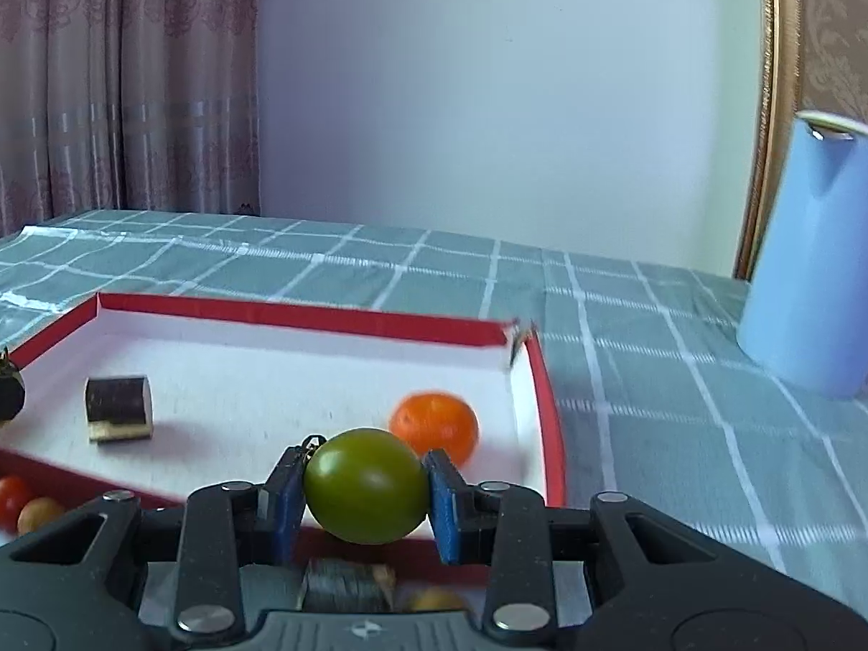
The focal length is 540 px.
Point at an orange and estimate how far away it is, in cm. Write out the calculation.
Position in the image: (428, 419)
Endpoints: (392, 414), (478, 437)
Size in pixels = √((478 − 392)² + (437 − 414)²) = 89 px
Physical size ≈ 4.4 cm
Distance from the camera = focal length × physical size ÷ size in pixels = 540 × 4.4 ÷ 89 = 26.7 cm
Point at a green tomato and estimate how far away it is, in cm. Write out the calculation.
Position in the image: (364, 483)
Endpoints: (343, 433), (388, 543)
Size in pixels = √((388 − 343)² + (543 − 433)²) = 119 px
Physical size ≈ 2.9 cm
Distance from the camera = focal length × physical size ÷ size in pixels = 540 × 2.9 ÷ 119 = 13.2 cm
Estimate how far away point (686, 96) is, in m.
0.840
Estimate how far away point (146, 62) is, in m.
1.004
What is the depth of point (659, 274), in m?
0.596
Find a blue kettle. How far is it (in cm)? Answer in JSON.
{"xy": [815, 312], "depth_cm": 33.1}
